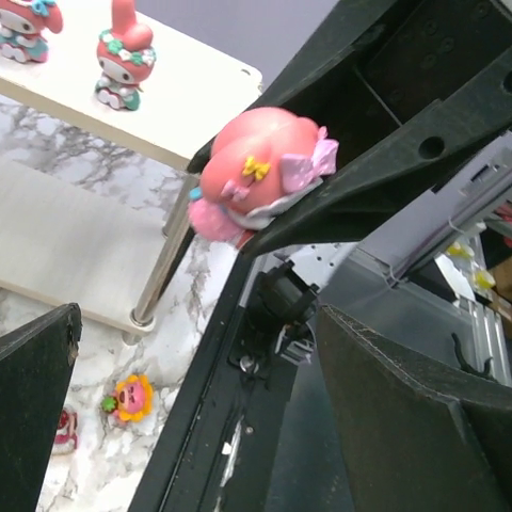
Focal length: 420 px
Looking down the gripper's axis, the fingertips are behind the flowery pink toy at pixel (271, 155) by 34mm.
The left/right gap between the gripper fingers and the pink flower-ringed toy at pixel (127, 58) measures 55mm to the left.
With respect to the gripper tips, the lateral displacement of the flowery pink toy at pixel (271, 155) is 25mm to the right.
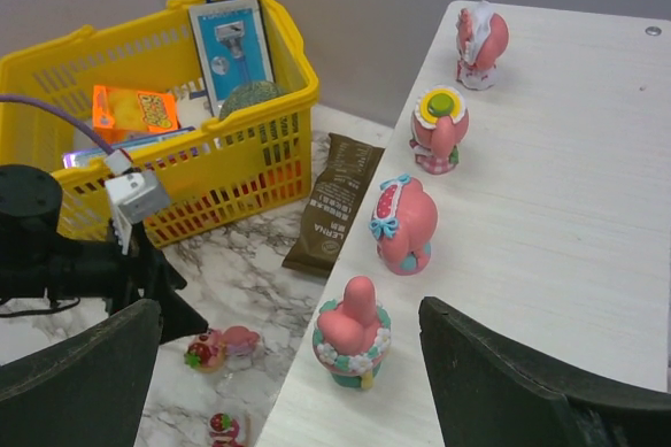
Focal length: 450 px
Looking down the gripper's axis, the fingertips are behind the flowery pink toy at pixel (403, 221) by 97mm.
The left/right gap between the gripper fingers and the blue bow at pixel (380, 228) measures 50mm to the right.
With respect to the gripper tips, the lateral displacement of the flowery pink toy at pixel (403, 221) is 63mm to the right.
